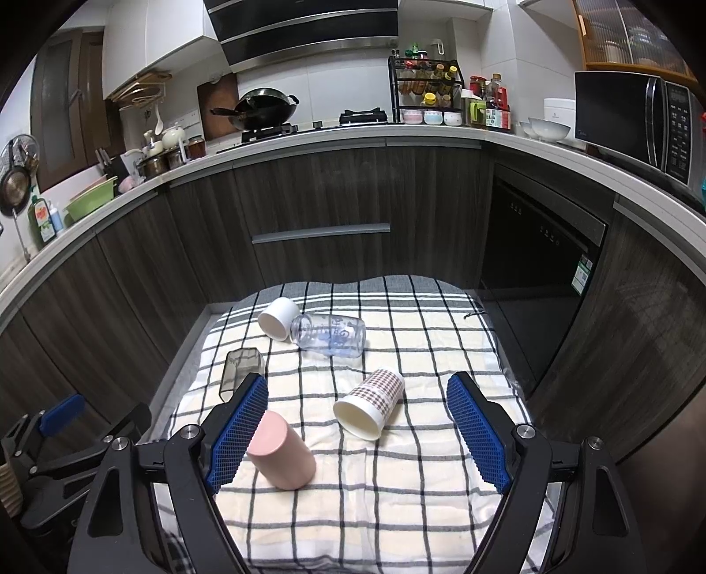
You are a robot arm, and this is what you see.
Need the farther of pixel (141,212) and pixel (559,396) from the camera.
Pixel (141,212)
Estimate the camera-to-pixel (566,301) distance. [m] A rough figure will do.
0.51 meters
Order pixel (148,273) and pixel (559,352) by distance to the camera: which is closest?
Pixel (559,352)
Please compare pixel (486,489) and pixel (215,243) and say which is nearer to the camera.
Pixel (486,489)
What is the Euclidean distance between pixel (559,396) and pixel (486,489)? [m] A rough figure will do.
0.45 meters
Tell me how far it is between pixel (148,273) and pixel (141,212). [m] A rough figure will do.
0.26 meters
